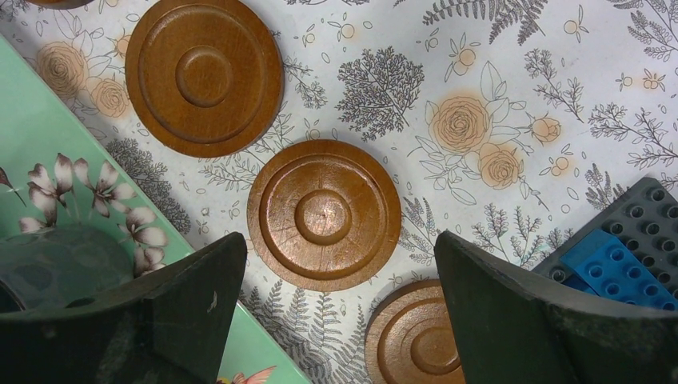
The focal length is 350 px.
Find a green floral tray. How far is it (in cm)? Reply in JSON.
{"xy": [66, 186], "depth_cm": 26.0}
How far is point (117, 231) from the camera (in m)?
0.264
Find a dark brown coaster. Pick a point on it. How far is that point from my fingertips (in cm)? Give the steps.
Where the fingertips would meet: at (340, 238), depth ≈ 14.9 cm
Dark brown coaster: at (323, 204), depth ≈ 24.7 cm
Forward = object depth - fingertip depth = 24.7 - 14.9 = 9.8 cm
Right of the fingertips ≈ -1.3 cm
Down from the fingertips ≈ -1.2 cm
Straight-line distance = √(forward² + right² + down²) = √(9.8² + (-1.3)² + (-1.2)²) = 10.0 cm
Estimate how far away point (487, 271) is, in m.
0.097
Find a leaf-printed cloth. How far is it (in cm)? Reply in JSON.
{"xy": [512, 116], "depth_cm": 23.2}
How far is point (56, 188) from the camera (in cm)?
26.1
